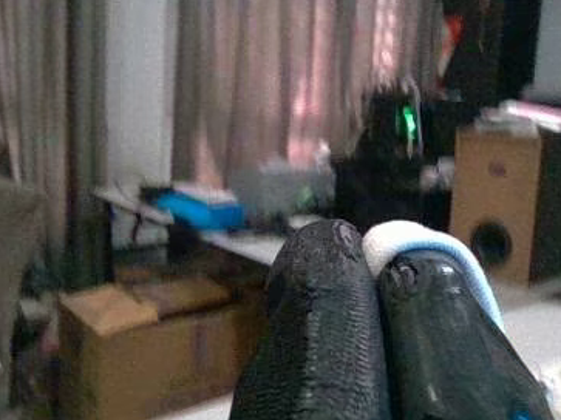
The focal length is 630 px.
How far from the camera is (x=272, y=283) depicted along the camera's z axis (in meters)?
0.08

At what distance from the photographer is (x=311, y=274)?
78 mm

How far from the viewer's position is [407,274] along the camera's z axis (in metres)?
0.08

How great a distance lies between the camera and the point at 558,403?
656 millimetres

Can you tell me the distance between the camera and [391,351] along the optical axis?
71 mm

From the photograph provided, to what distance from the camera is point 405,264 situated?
84 millimetres

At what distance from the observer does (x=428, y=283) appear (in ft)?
0.26

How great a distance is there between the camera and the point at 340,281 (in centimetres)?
7.7

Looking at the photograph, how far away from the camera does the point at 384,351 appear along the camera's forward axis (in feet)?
0.23
